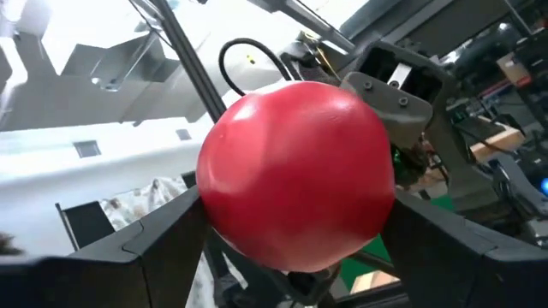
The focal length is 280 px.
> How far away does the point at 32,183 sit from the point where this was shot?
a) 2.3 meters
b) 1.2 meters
a
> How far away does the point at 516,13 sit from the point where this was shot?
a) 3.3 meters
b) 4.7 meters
a
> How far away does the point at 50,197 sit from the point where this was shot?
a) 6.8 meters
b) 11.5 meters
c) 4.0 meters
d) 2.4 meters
d
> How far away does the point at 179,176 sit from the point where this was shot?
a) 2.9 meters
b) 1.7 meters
a
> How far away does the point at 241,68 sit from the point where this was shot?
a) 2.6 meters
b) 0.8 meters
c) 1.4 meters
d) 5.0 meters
a
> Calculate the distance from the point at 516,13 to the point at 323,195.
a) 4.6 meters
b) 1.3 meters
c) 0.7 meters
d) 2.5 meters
a
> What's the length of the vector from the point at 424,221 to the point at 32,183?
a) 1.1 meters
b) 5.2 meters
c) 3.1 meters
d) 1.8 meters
c
